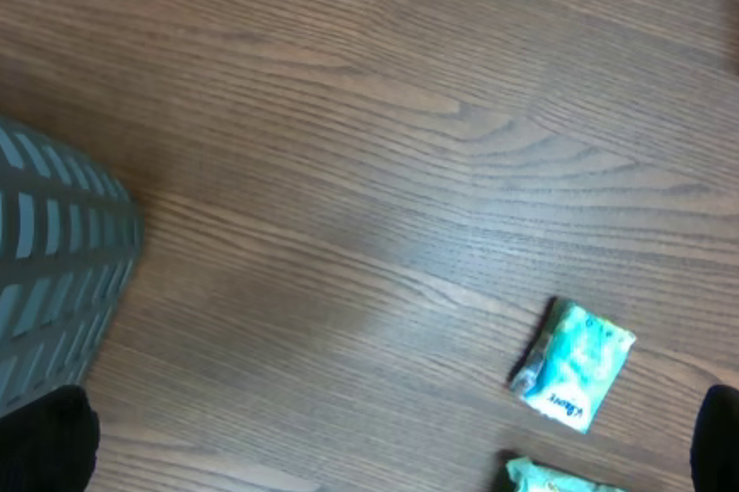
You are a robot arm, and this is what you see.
1. If the robot turns its camera a little to the right, does the small teal packet @ <576, 358> move toward the middle of the view?
Yes.
2. Suppose two copies of the small teal packet @ <576, 358> slid sideways at the same speed in opposite directions. Which way, right or left, is the one that exits the photo first going?
Right.
